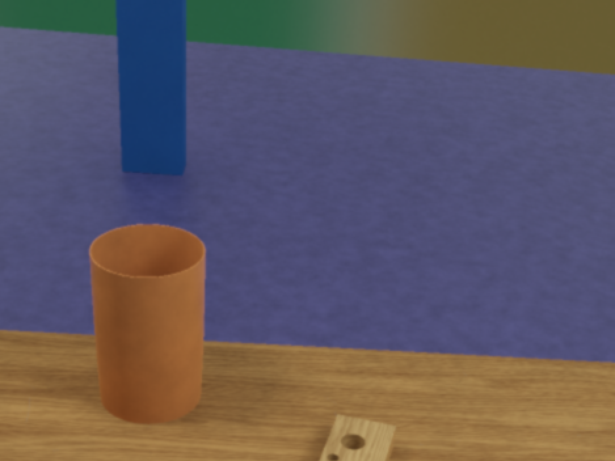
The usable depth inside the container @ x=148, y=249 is 18.7 cm.
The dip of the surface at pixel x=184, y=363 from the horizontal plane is 89 deg.
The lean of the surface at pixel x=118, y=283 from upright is 0 deg.
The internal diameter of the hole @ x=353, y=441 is 2.7 cm.
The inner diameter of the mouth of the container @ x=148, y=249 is 11.9 cm.
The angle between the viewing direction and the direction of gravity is 63 deg.
